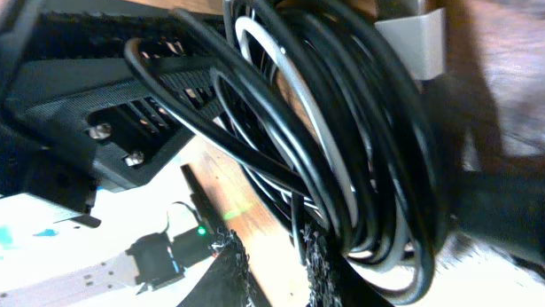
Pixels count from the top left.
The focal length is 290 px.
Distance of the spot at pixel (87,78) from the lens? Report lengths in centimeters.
The spot at pixel (87,78) lies at roughly 9.7 cm from the camera.
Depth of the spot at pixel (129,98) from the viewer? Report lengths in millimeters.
The range from the camera to the spot at pixel (129,98) is 105 mm.
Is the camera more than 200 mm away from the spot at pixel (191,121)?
no
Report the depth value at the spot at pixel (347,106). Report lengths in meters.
The spot at pixel (347,106) appears at a camera distance of 0.075 m.
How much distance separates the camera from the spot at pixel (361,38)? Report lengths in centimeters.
Looking through the camera, the spot at pixel (361,38) is about 7.2 cm away.
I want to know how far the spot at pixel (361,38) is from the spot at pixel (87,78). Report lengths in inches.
The distance separating the spot at pixel (361,38) and the spot at pixel (87,78) is roughly 3.5 in.
